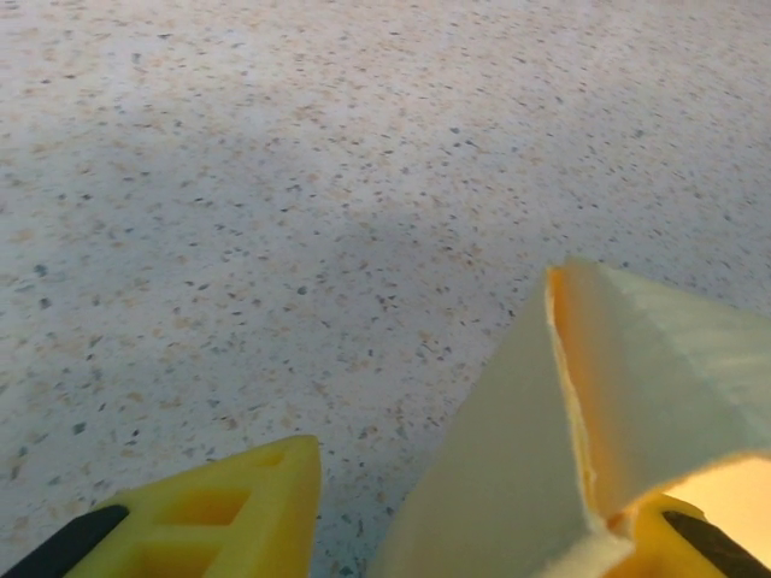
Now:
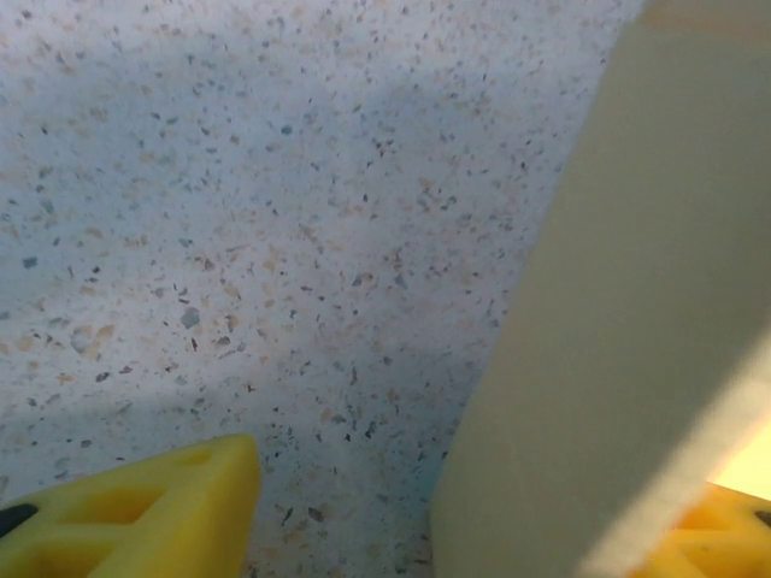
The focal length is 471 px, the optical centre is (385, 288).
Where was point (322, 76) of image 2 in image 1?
[333, 237]
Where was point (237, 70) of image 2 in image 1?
[260, 236]
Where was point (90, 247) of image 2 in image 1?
[131, 411]
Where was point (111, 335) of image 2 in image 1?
hidden
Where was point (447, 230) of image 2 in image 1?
[443, 380]
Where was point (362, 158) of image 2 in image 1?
[367, 314]
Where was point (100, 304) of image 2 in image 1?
[138, 466]
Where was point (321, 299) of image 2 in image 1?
[331, 453]
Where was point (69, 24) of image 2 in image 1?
[120, 203]
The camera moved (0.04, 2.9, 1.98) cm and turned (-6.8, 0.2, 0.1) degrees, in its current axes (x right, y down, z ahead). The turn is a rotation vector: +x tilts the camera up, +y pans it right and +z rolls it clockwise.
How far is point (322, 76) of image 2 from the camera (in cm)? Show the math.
Match in image 1: (333, 237)
Lens distortion: small
Without the rotation = (333, 237) rotated by (6.8, -0.2, -0.1) degrees = (330, 179)
Shift in y = 179 − 76 = 103 px
Pixels from centre = 179 − 288 = -109 px
Depth = (focal length × move down − pixels from centre × move ahead) ÷ shift = (471 × 2.9 − (-109) × 1.98) ÷ 103 = (1365.9 − (-215.82)) ÷ 103 = 1581.72 ÷ 103 = 15.4 cm
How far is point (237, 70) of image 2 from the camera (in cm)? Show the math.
Match in image 1: (260, 236)
Lens distortion: small
Without the rotation = (260, 236) rotated by (6.8, -0.2, -0.1) degrees = (256, 179)
Shift in y = 179 − 70 = 109 px
Pixels from centre = 179 − 288 = -109 px
Depth = (focal length × move down − pixels from centre × move ahead) ÷ shift = (471 × 2.9 − (-109) × 1.98) ÷ 109 = (1365.9 − (-215.82)) ÷ 109 = 1581.72 ÷ 109 = 14.5 cm
